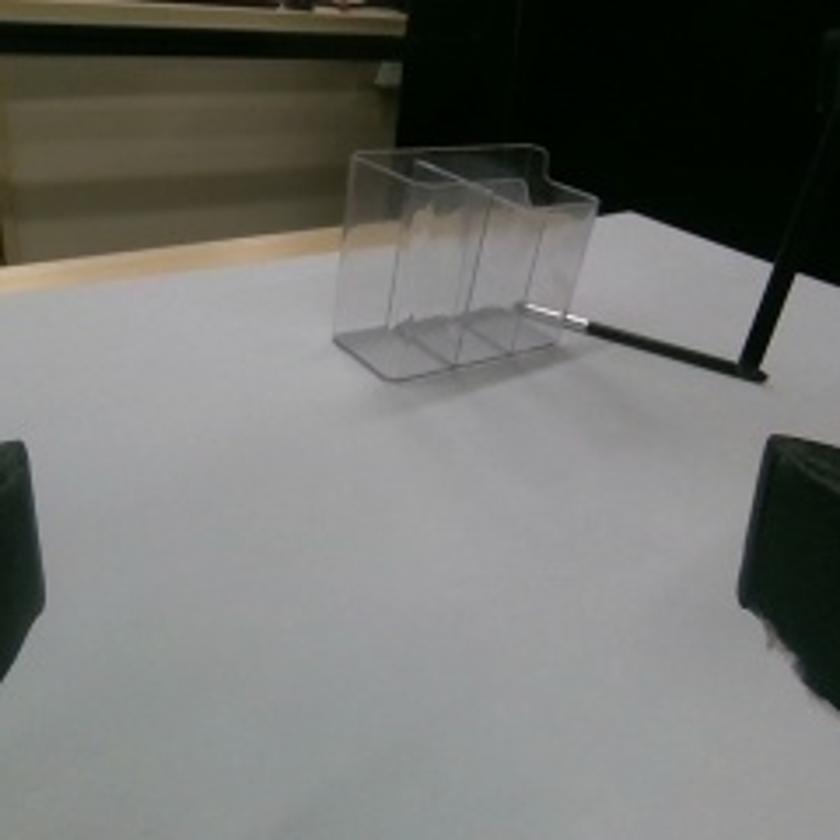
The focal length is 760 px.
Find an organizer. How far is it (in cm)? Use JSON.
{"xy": [467, 229], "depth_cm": 35.4}
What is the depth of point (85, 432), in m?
0.322
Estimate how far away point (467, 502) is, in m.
0.305
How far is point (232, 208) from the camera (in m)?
1.724
